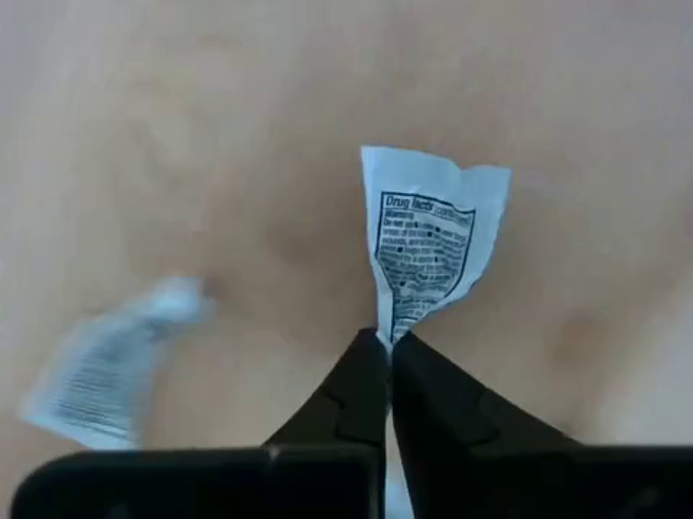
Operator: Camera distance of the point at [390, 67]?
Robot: It's roughly 0.096 metres from the lens.
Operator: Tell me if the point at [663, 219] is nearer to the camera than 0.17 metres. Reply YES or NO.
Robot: YES
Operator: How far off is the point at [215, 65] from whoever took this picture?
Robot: Around 0.096 metres.
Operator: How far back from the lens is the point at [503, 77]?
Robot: That's 0.097 metres.
